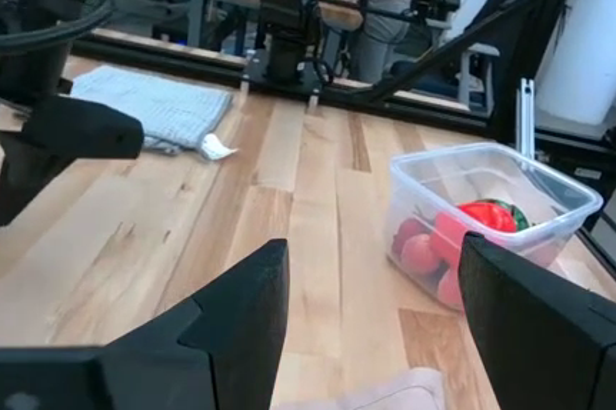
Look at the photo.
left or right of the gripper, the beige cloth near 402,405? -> right
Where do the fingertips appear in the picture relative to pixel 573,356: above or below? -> above
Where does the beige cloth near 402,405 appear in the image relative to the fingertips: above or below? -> below
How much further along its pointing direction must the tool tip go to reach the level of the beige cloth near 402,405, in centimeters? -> 11.2cm
